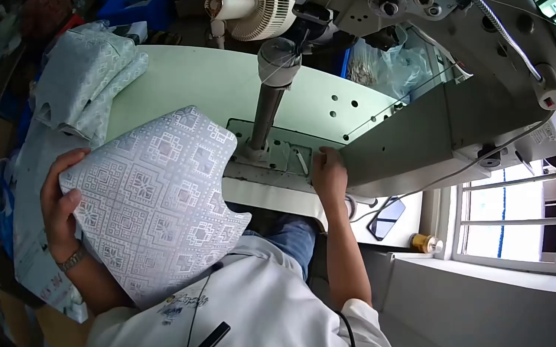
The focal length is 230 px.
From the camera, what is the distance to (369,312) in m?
0.346

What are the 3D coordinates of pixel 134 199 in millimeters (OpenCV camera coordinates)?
(-190, 31, 259)

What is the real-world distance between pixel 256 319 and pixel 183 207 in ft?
0.597

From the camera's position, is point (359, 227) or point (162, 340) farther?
point (359, 227)

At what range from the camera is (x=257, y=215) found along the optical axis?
1.286 meters

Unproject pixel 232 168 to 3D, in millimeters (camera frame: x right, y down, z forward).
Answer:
(-133, -17, 654)

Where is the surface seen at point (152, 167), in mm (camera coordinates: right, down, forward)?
(-165, -11, 270)

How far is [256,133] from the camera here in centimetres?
50.1

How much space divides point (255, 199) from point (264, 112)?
0.320 metres

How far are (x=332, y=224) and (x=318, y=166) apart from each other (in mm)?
138

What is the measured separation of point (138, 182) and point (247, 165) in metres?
0.412

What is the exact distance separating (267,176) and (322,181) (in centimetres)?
21.7

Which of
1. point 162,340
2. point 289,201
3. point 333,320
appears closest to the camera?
point 162,340

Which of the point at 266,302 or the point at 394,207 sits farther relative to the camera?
the point at 394,207

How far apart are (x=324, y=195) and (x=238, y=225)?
0.650ft

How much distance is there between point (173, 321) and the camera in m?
0.216

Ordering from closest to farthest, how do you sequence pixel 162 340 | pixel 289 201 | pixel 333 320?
pixel 162 340
pixel 333 320
pixel 289 201

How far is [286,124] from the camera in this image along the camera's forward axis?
0.705 m

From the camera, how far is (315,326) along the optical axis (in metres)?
0.245

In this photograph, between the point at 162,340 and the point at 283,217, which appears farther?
the point at 283,217

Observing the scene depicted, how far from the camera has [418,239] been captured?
673 millimetres

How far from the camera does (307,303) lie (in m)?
0.295

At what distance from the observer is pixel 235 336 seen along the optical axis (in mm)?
207
